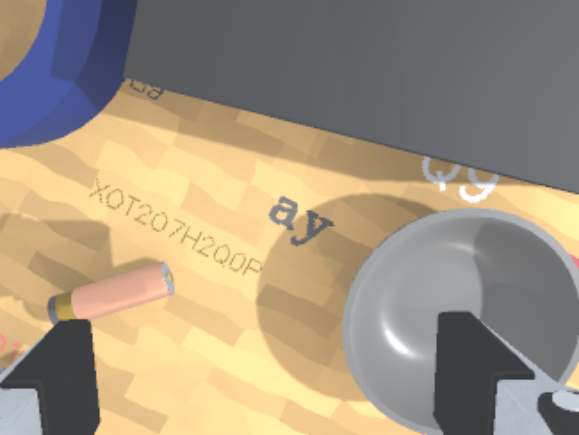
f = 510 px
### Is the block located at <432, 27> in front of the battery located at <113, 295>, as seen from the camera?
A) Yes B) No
A)

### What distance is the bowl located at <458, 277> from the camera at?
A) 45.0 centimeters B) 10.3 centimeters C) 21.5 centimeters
C)

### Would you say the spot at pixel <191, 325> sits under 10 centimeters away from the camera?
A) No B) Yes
A)

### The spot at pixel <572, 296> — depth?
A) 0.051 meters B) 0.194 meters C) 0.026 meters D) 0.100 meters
B)

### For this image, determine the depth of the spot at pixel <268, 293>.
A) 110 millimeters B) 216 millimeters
B)

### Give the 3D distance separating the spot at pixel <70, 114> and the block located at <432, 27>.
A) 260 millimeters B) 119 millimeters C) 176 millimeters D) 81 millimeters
B)

